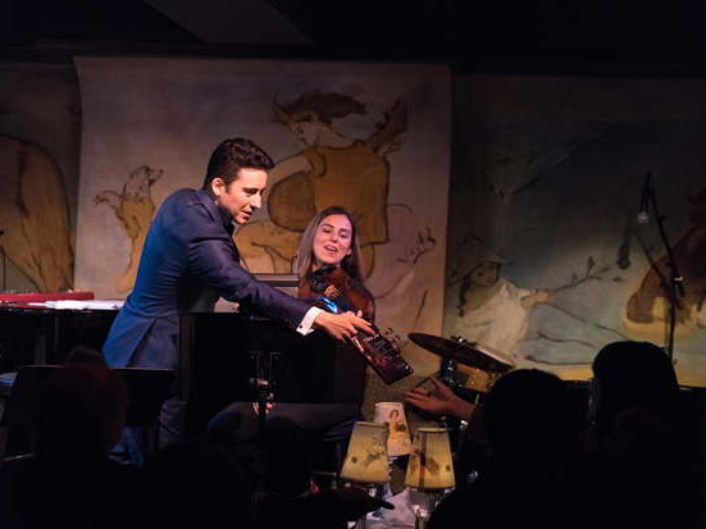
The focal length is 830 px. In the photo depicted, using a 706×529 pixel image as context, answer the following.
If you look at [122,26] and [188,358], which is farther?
[122,26]

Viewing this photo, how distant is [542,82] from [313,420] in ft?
10.9

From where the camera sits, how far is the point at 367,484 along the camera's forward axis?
292 centimetres

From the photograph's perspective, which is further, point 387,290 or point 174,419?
point 387,290

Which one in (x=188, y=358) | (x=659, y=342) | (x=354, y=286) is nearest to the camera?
(x=188, y=358)

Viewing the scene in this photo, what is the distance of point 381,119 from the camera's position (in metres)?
5.92

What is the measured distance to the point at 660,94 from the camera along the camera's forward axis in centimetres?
594

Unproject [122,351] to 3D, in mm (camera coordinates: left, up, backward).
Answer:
(945, -357, -3430)

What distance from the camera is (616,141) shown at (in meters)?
5.97

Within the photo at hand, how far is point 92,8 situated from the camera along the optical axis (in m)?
6.07

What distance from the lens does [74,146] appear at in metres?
6.30

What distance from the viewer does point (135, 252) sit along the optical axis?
20.2 feet

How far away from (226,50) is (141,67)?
24.9 inches

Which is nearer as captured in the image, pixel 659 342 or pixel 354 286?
pixel 354 286

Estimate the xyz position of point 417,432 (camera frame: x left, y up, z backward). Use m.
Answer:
(-0.23, -0.61, -3.01)

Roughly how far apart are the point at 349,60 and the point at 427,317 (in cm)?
189

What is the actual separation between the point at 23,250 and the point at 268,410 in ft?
10.9

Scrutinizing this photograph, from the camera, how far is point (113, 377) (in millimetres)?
1894

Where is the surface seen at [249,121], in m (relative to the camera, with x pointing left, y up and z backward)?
(0.75, 1.04, -6.03)

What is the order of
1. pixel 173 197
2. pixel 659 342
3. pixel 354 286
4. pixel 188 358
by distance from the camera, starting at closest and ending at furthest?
pixel 188 358 → pixel 173 197 → pixel 354 286 → pixel 659 342

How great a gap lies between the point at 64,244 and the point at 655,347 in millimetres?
4859

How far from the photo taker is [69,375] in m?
1.86

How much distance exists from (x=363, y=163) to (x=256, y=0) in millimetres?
1432
